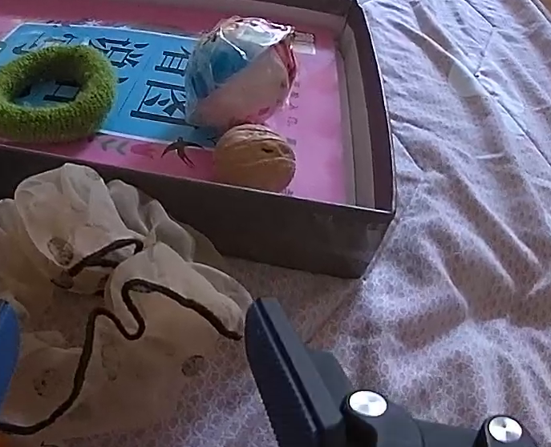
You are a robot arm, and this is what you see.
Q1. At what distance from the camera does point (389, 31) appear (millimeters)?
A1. 371mm

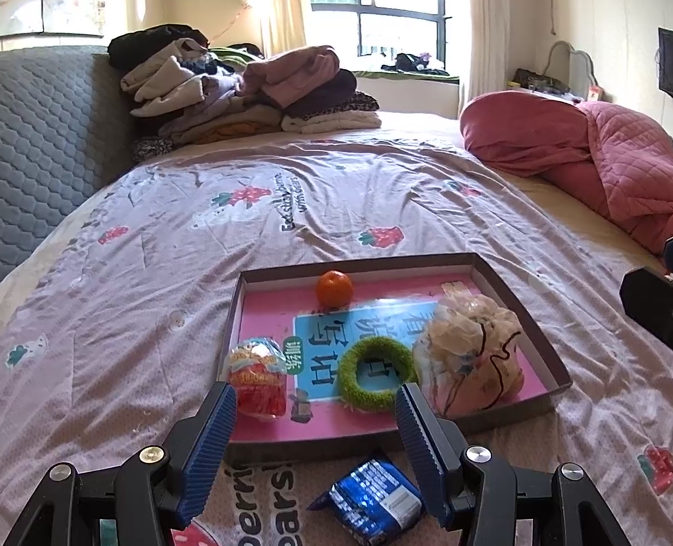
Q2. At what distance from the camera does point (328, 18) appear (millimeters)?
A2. 2629mm

